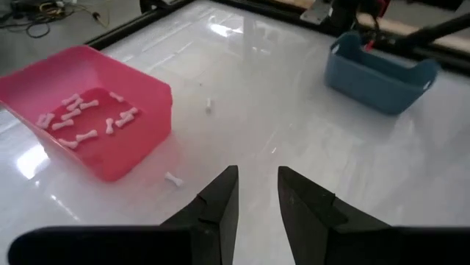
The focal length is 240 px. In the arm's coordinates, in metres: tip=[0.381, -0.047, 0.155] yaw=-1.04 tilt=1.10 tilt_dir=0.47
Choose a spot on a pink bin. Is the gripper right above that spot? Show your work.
Pink bin: pixel (78, 71)
Spot straight below the gripper: below the image
Offset right in the image ≈ -0.232 m
Offset up in the image ≈ 0.243 m
Image right, in the arm's axes = (cos(yaw), sin(yaw)) = (cos(-1.04), sin(-1.04)) = (0.506, -0.862)
Image up, in the arm's axes = (-sin(yaw), cos(yaw)) = (0.862, 0.506)
Move = offset right × image right + offset up × image up = -0.232 × (0.506, -0.862) + 0.243 × (0.862, 0.506) = (0.092, 0.323) m
Target = tip + move = (0.381, -0.047) + (0.092, 0.323) = (0.473, 0.276) m
Length of the move = √(0.092² + 0.323²) = 0.336 m
Lined up (within 0.02 m)? 0.336 ≥ 0.02, so no
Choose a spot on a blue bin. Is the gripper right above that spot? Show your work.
Blue bin: pixel (385, 85)
Spot straight below the gripper: below the image
Offset right in the image ≈ 0.213 m
Offset up in the image ≈ 0.221 m
Image right, in the arm's axes = (cos(yaw), sin(yaw)) = (cos(-1.04), sin(-1.04)) = (0.506, -0.862)
Image up, in the arm's axes = (-sin(yaw), cos(yaw)) = (0.862, 0.506)
Move = offset right × image right + offset up × image up = 0.213 × (0.506, -0.862) + 0.221 × (0.862, 0.506) = (0.298, -0.072) m
Target = tip + move = (0.381, -0.047) + (0.298, -0.072) = (0.679, -0.119) m
Length of the move = √(0.298² + (-0.072)²) = 0.307 m
Lined up (within 0.02 m)? 0.307 ≥ 0.02, so no
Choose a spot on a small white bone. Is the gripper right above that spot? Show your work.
Small white bone: pixel (69, 122)
Spot straight below the gripper: below the image
Offset right in the image ≈ -0.221 m
Offset up in the image ≈ 0.166 m
Image right, in the arm's axes = (cos(yaw), sin(yaw)) = (cos(-1.04), sin(-1.04)) = (0.506, -0.862)
Image up, in the arm's axes = (-sin(yaw), cos(yaw)) = (0.862, 0.506)
Move = offset right × image right + offset up × image up = -0.221 × (0.506, -0.862) + 0.166 × (0.862, 0.506) = (0.031, 0.274) m
Target = tip + move = (0.381, -0.047) + (0.031, 0.274) = (0.412, 0.227) m
Length of the move = √(0.031² + 0.274²) = 0.276 m
Lined up (within 0.02 m)? 0.276 ≥ 0.02, so no
